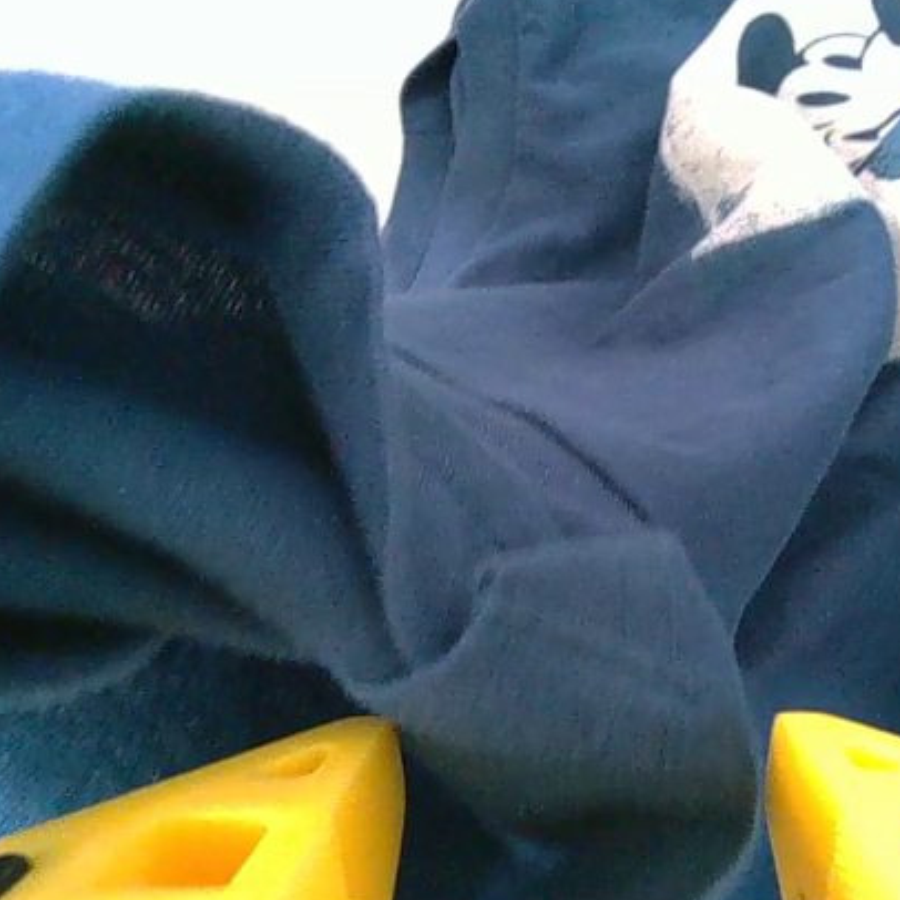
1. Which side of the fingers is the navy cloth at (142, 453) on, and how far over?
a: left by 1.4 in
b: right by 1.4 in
a
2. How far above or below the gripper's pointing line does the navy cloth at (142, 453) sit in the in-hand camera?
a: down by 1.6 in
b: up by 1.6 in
b
